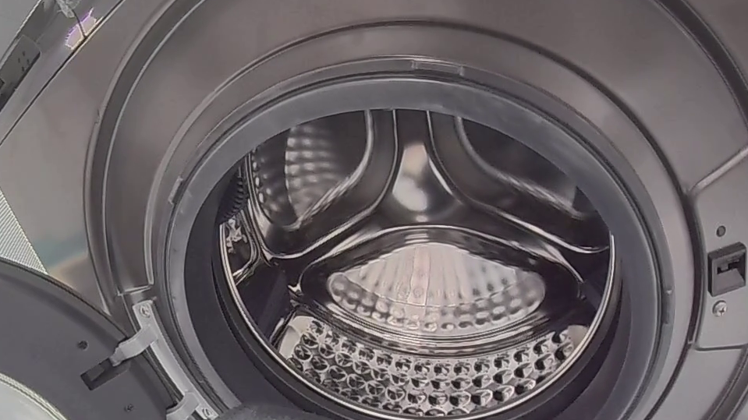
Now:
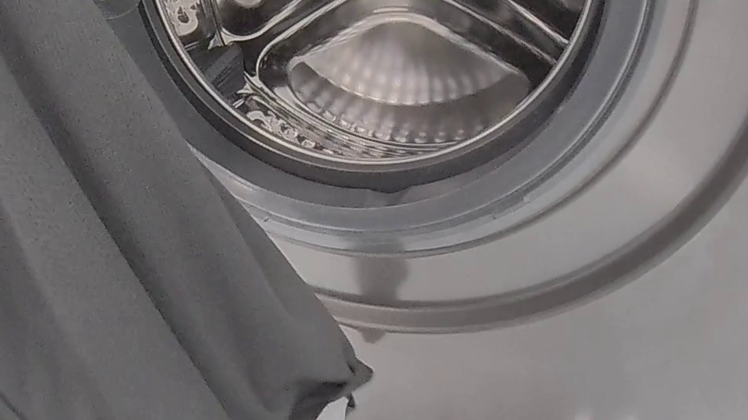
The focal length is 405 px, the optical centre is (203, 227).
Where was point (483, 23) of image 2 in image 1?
[505, 245]
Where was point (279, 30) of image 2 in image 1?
[320, 252]
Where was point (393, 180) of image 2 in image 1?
out of view
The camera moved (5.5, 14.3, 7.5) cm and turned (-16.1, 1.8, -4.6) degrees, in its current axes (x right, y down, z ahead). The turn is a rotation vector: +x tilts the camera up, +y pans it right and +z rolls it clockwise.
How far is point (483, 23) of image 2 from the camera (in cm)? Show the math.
In image 1: (505, 245)
Lens distortion: too large to triangulate
Depth by eye ≈ 33.8 cm
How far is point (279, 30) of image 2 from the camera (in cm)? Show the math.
In image 1: (320, 252)
Lens distortion: too large to triangulate
Depth by eye ≈ 48.2 cm
